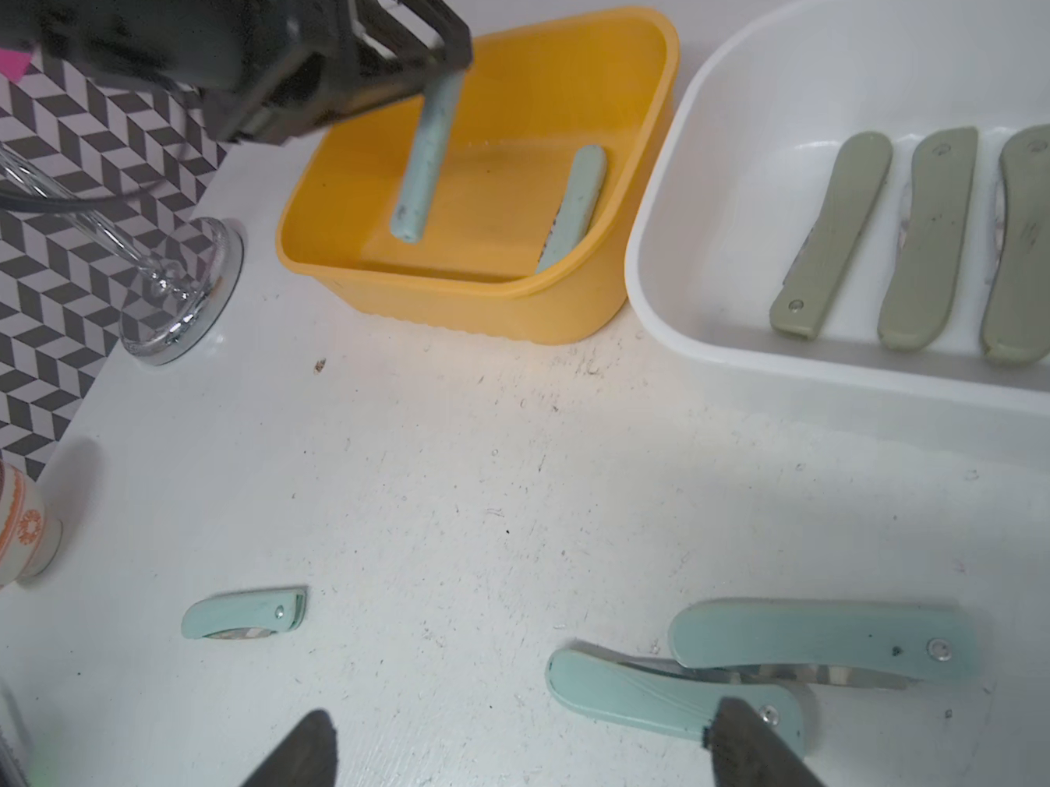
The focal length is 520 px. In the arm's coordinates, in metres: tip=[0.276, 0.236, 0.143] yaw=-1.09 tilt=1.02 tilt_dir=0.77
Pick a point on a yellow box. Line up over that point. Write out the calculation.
Yellow box: at (514, 286)
Spot straight below the gripper: (638, 736)
Error right in the image ≈ -0.024 m
Error up in the image ≈ 0.174 m
Image right, in the arm's axes = (cos(yaw), sin(yaw)) = (cos(-1.09), sin(-1.09)) = (0.462, -0.887)
Image up, in the arm's axes = (-sin(yaw), cos(yaw)) = (0.887, 0.462)
Move = error right * image right + error up * image up = -0.024 * (0.462, -0.887) + 0.174 * (0.887, 0.462) = (0.143, 0.102) m
Target = tip + move = (0.276, 0.236) + (0.143, 0.102) = (0.419, 0.338) m
Distance to move = sqrt(0.143^2 + 0.102^2) = 0.176 m
Lined up before the move (within 0.02 m)? 0.176 >= 0.02, so no
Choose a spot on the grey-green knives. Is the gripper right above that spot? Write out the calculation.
Grey-green knives: at (928, 243)
Spot straight below the gripper: (638, 736)
Error right in the image ≈ 0.142 m
Error up in the image ≈ 0.169 m
Image right, in the arm's axes = (cos(yaw), sin(yaw)) = (cos(-1.09), sin(-1.09)) = (0.462, -0.887)
Image up, in the arm's axes = (-sin(yaw), cos(yaw)) = (0.887, 0.462)
Move = error right * image right + error up * image up = 0.142 * (0.462, -0.887) + 0.169 * (0.887, 0.462) = (0.216, -0.048) m
Target = tip + move = (0.276, 0.236) + (0.216, -0.048) = (0.492, 0.188) m
Distance to move = sqrt(0.216^2 + (-0.048)^2) = 0.221 m
Lined up (within 0.02 m)? 0.221 >= 0.02, so no
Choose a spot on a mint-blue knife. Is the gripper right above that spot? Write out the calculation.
Mint-blue knife: at (428, 163)
Spot straight below the gripper: (638, 736)
Error right in the image ≈ -0.045 m
Error up in the image ≈ 0.210 m
Image right, in the arm's axes = (cos(yaw), sin(yaw)) = (cos(-1.09), sin(-1.09)) = (0.462, -0.887)
Image up, in the arm's axes = (-sin(yaw), cos(yaw)) = (0.887, 0.462)
Move = error right * image right + error up * image up = -0.045 * (0.462, -0.887) + 0.210 * (0.887, 0.462) = (0.165, 0.137) m
Target = tip + move = (0.276, 0.236) + (0.165, 0.137) = (0.441, 0.373) m
Distance to move = sqrt(0.165^2 + 0.137^2) = 0.214 m
Lined up (within 0.02 m)? 0.214 >= 0.02, so no
